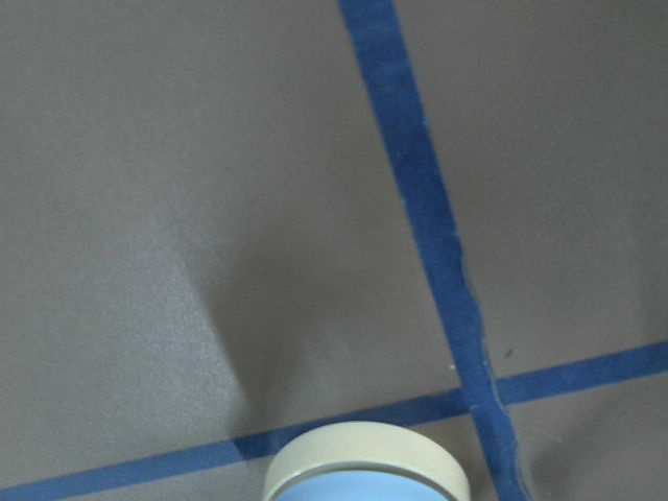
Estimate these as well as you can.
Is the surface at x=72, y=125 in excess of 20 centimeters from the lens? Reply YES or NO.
NO
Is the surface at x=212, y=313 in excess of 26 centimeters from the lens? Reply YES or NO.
NO
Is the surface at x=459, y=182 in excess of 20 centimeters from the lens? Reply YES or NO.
NO
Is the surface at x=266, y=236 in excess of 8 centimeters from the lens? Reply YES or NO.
YES
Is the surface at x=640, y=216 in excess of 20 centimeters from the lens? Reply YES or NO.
NO
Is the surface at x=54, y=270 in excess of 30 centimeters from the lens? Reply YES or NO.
NO
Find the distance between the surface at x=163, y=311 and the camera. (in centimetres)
14.3 centimeters
